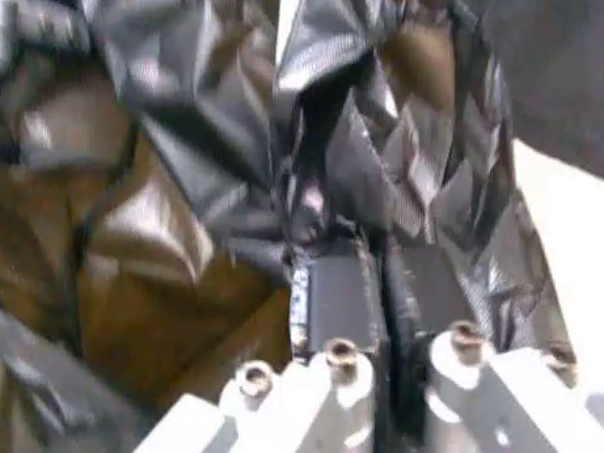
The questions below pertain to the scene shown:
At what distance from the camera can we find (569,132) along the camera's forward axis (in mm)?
282

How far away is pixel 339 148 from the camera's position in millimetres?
122

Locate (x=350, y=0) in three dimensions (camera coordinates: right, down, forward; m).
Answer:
(0.014, -0.048, 0.122)

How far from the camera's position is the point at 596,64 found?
0.253 m

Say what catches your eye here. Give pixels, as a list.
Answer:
- wrinkled bag (165, 92)

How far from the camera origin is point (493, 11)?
286 millimetres

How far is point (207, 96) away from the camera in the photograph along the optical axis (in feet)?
0.483

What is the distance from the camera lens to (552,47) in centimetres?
26.2

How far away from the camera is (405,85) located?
0.415 ft

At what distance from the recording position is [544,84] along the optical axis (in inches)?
10.77

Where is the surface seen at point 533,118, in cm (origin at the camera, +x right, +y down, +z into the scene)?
(16.0, -5.6, 28.7)
